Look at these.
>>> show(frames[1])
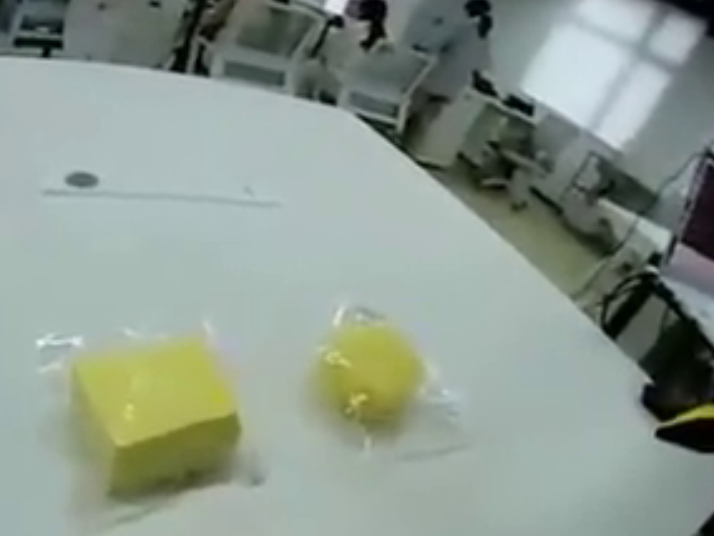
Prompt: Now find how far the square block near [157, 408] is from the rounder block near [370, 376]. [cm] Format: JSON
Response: {"result_cm": 16.1}

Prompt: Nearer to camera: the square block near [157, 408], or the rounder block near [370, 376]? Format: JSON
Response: {"result": "square block"}

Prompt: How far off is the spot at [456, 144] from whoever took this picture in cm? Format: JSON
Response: {"result_cm": 439.7}

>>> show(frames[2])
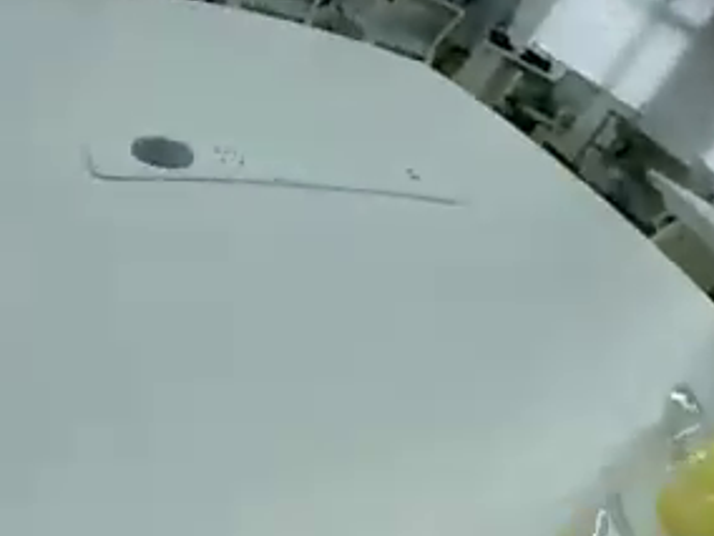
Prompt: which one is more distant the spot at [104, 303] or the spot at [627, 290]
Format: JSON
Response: {"result": "spot at [627, 290]"}

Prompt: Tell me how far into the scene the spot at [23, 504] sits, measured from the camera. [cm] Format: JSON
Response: {"result_cm": 12.1}

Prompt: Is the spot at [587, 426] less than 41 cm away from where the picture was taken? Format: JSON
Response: {"result": true}

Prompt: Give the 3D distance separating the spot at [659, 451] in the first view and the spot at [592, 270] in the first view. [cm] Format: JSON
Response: {"result_cm": 370.7}

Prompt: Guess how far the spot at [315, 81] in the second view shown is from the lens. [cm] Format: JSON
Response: {"result_cm": 58.9}

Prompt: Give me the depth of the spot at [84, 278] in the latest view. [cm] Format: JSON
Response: {"result_cm": 20.5}

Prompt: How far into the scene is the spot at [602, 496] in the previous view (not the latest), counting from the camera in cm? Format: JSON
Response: {"result_cm": 41.0}

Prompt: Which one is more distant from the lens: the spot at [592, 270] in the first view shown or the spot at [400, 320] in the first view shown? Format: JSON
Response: {"result": "spot at [592, 270] in the first view shown"}

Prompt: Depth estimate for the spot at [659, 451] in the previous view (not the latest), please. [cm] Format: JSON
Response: {"result_cm": 51.9}

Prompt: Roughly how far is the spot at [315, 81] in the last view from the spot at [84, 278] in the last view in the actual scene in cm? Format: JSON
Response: {"result_cm": 44.5}

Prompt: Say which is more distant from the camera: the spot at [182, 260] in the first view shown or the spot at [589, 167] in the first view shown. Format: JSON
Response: {"result": "spot at [589, 167] in the first view shown"}

